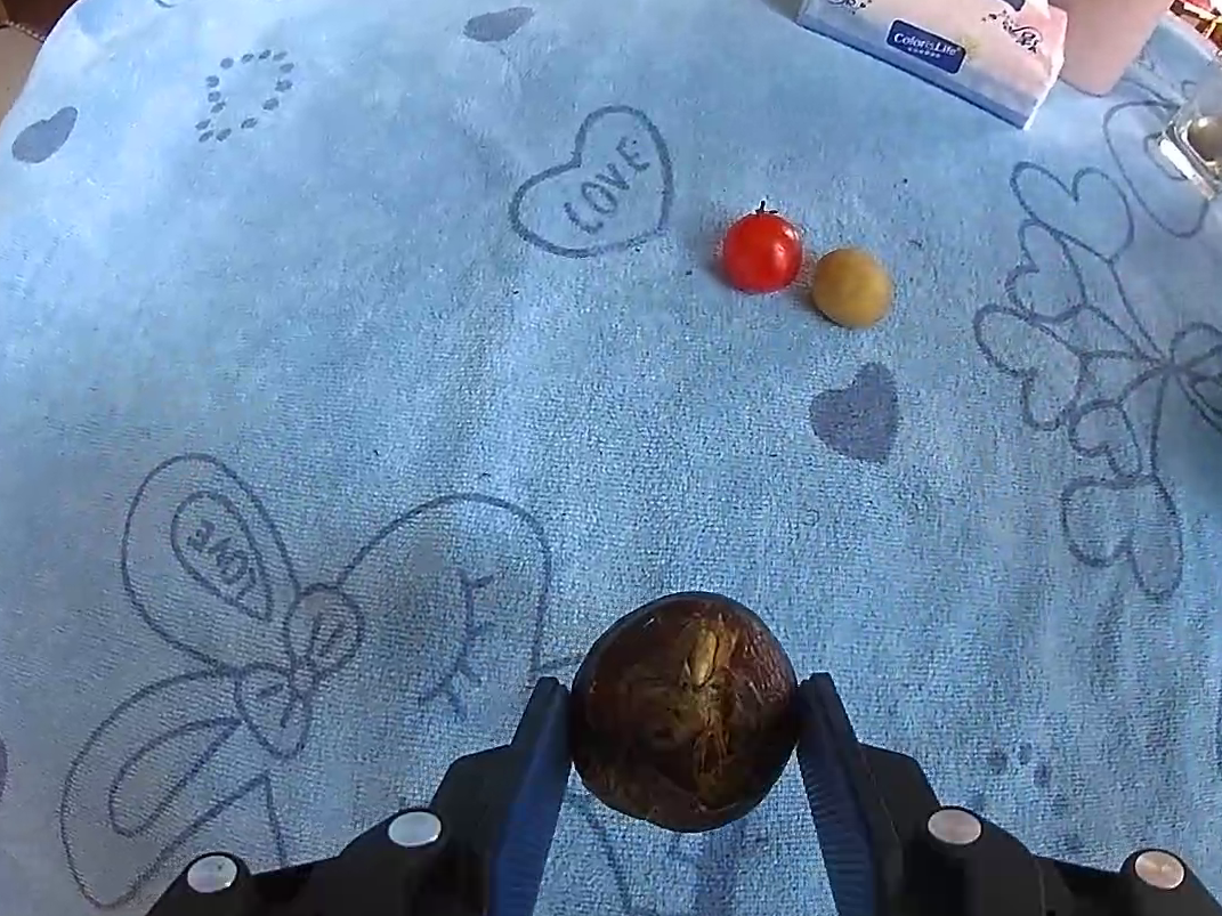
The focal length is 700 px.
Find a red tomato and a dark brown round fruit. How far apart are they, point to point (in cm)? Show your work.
Red tomato: pixel (762, 249), depth ≈ 21.3 cm
Dark brown round fruit: pixel (680, 702), depth ≈ 10.2 cm
Difference in the image plane ≈ 11.6 cm
Depth difference = 21.3 - 10.2 = 11.1 cm
Total distance = √(difference in the image plane² + depth difference²) = √(11.6² + 11.1²) = 16.1 cm
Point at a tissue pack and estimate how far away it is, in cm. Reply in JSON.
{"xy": [921, 1], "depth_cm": 24.5}
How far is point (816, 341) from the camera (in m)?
0.225
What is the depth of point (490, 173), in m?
0.231
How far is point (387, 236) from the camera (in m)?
0.219
